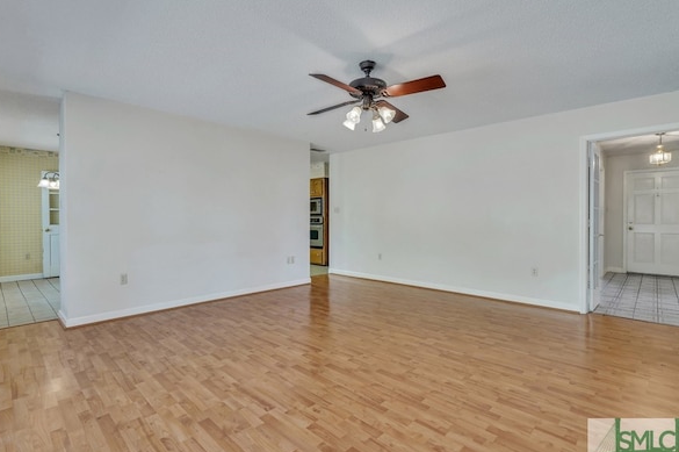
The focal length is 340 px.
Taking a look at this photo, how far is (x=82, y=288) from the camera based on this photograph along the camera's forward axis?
368 centimetres

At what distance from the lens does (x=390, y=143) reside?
19.9 feet

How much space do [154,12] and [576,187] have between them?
184 inches

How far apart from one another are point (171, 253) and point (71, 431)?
8.90ft

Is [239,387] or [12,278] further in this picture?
[12,278]

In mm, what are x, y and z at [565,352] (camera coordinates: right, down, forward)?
(1979, 1105, 3013)

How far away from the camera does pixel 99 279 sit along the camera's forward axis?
380 cm

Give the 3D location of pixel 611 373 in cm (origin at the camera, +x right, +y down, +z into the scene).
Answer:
(205, 111, 260)

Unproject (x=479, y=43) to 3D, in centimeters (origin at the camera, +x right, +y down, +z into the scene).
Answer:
(106, -137, 255)

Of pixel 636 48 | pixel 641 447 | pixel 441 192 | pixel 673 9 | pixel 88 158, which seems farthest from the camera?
pixel 441 192

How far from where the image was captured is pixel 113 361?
9.11 ft

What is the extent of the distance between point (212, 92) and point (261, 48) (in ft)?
3.90

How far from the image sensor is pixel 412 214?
5.82 metres

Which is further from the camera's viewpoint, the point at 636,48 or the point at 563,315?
the point at 563,315

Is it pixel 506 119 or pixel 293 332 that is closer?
pixel 293 332

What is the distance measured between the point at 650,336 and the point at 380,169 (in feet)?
14.0

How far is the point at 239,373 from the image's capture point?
2597mm

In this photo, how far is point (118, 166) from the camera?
391cm

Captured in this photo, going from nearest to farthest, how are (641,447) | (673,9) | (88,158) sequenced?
(641,447) < (673,9) < (88,158)

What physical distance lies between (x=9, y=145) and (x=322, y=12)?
270 inches

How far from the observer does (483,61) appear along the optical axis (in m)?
2.84

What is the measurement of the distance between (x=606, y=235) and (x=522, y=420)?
7184mm

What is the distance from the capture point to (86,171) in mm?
3676
